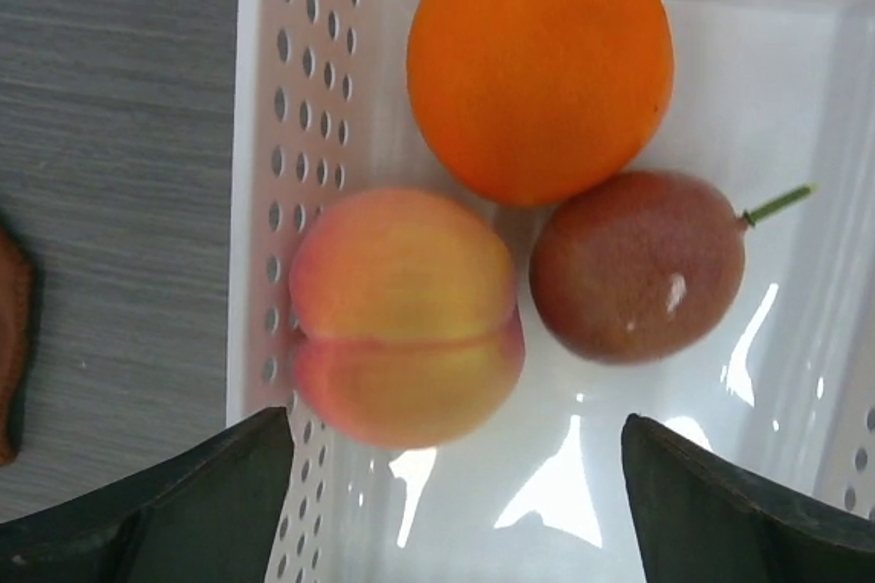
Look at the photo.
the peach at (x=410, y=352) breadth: 2.5 inches
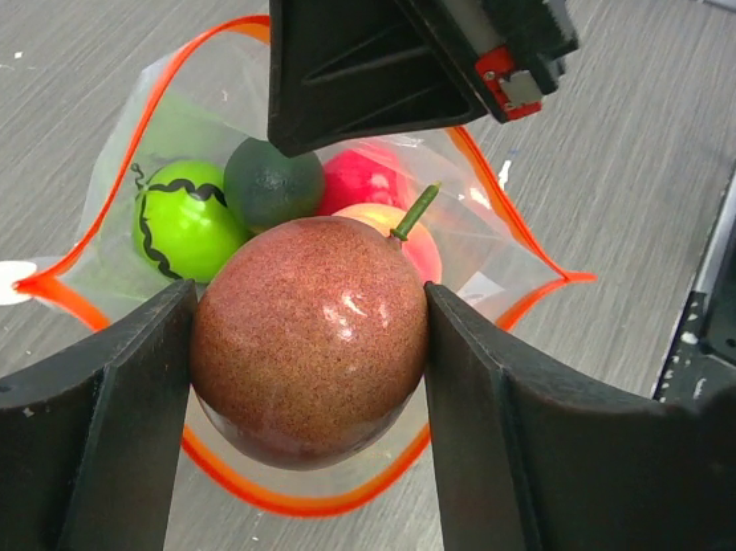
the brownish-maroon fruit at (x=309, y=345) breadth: 2.3 inches
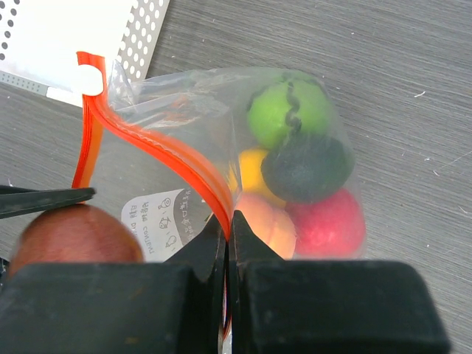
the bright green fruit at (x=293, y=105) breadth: 2.4 inches
